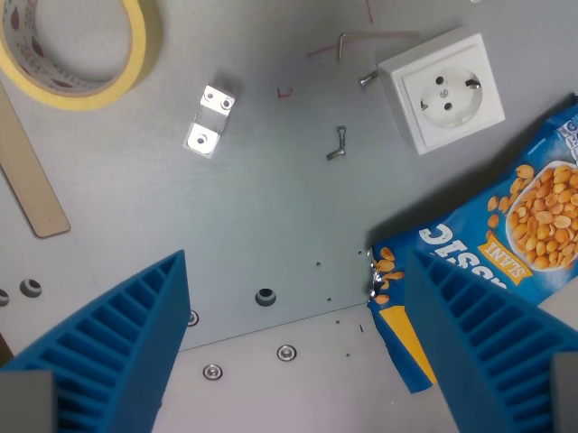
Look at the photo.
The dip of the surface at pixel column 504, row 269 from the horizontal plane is 11°.
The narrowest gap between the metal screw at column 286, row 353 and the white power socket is 21 cm.
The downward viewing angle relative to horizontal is 68°.
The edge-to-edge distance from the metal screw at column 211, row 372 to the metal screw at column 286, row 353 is 5 cm.
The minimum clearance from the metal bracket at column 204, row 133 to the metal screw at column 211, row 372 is 20 cm.
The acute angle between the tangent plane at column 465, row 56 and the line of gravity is 74°.
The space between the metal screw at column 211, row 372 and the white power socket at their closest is 27 cm.
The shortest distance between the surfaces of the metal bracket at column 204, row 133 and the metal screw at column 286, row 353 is 19 cm.
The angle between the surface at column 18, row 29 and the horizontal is 88°.
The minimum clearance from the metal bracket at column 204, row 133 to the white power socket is 10 cm.
